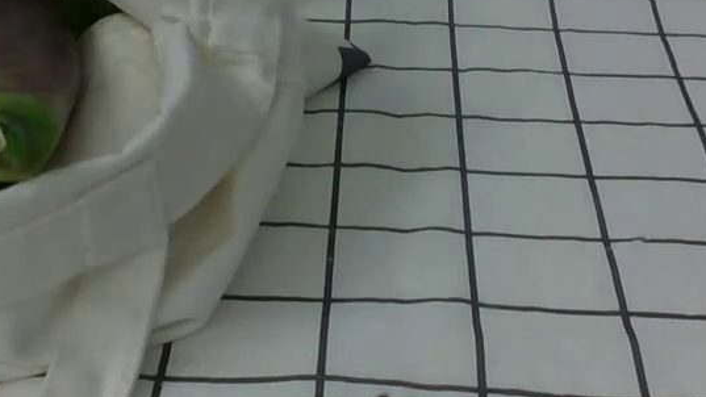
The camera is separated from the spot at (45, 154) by 335 mm.
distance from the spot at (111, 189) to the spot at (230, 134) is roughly 56 mm
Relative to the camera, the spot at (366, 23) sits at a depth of 556 mm.
